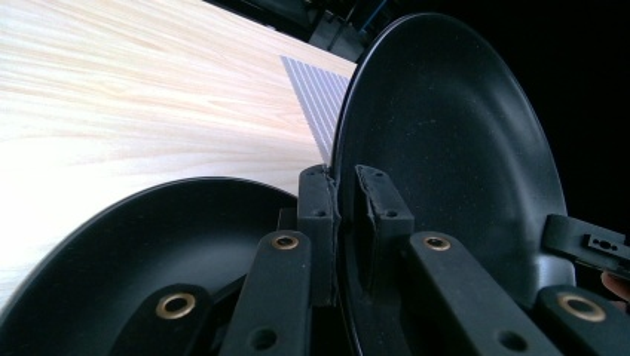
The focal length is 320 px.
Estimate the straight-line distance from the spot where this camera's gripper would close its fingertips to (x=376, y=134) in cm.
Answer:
6.5

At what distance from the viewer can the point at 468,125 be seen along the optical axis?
0.211m

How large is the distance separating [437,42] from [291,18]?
101.5 cm

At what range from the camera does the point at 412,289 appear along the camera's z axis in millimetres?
69

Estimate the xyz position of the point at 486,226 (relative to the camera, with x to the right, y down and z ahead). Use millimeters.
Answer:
(110, 31, 206)

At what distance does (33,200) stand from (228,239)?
10.4cm

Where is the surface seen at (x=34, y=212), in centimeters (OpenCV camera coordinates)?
(-14.8, 1.8, 16.9)

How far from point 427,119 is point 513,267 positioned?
0.111 metres

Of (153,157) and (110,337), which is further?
(153,157)

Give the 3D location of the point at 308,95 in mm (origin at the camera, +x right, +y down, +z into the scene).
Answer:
(-8, -102, 398)

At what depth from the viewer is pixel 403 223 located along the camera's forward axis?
0.077m

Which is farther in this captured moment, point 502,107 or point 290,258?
point 502,107

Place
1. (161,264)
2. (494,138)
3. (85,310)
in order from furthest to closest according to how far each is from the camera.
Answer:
1. (494,138)
2. (161,264)
3. (85,310)

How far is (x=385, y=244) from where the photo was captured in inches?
3.06

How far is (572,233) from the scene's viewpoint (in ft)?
0.672

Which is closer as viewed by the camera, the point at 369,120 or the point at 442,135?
the point at 369,120

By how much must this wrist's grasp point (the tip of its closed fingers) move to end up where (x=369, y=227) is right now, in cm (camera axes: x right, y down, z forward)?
(0.4, 0.5, -3.1)

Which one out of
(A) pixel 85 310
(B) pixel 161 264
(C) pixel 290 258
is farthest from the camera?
(B) pixel 161 264

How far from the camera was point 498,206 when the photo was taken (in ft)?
0.700

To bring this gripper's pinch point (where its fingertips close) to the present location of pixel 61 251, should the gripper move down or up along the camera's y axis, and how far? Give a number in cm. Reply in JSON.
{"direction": "down", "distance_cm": 2.3}

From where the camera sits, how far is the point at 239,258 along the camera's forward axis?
20.3cm

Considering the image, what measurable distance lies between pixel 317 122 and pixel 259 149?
104 millimetres

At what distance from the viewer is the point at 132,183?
0.208m

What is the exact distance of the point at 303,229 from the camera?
0.080 metres

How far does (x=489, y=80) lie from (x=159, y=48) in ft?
0.908

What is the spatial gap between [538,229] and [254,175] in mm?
214

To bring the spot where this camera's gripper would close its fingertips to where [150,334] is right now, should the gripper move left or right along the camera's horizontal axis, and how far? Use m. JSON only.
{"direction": "left", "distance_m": 0.035}
